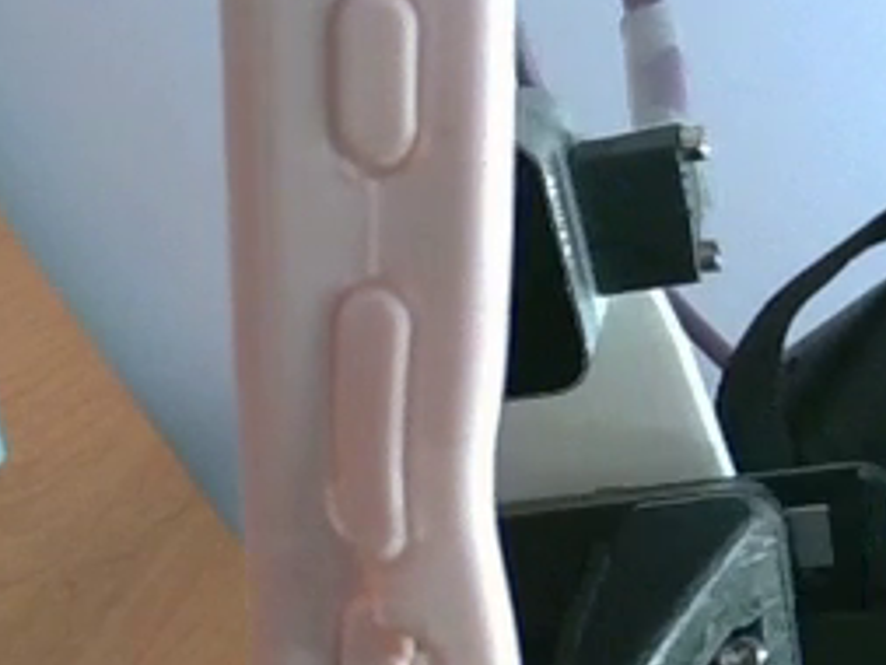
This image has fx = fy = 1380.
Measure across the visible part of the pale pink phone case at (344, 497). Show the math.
Physical size ~ 1.1 cm
Opposite edges: (243, 497), (492, 497)
Size in pixels = 492 - 243 = 249 px
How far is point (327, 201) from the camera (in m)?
0.058
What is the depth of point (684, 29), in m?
0.694
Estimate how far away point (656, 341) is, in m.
0.212
